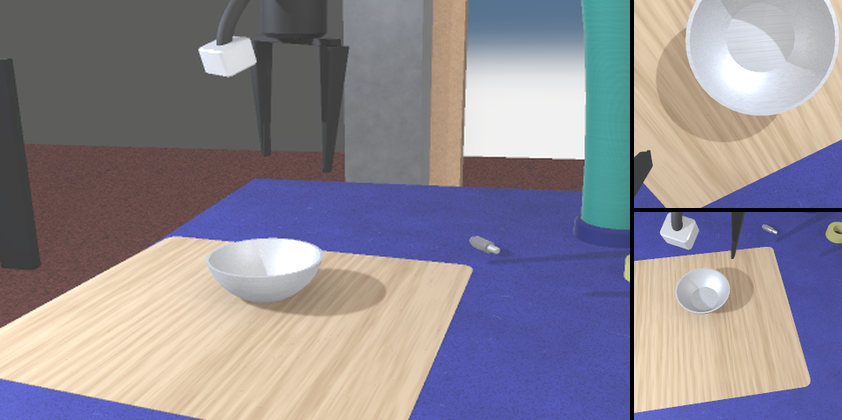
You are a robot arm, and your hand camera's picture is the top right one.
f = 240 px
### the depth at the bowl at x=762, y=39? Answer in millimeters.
About 211 mm.

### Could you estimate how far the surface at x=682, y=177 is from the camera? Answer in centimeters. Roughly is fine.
About 28 cm.

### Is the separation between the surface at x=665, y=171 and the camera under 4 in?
No.

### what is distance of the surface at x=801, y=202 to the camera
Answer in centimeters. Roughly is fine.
About 29 cm.

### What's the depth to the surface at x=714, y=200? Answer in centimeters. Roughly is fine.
About 29 cm.

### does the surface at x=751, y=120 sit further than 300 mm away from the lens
No.

